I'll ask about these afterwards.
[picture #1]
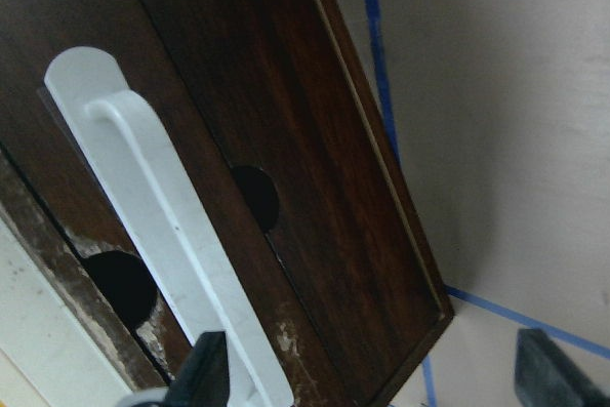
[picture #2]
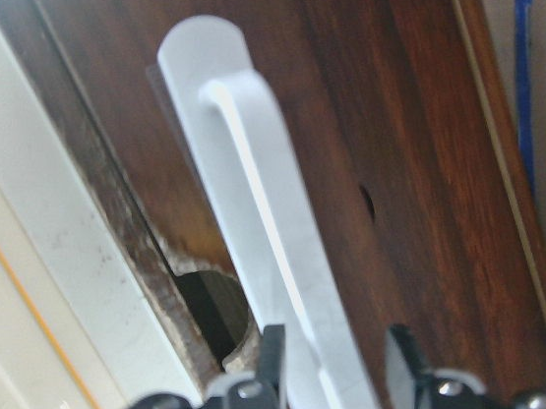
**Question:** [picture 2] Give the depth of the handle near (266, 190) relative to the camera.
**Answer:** Roughly 0.156 m from the viewpoint.

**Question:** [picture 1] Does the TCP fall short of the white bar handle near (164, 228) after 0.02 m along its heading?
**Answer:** yes

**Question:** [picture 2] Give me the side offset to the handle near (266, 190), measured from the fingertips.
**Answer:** Probably 0.024 m to the left.

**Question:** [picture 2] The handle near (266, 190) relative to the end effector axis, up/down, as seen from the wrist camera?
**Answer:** 0.051 m up.

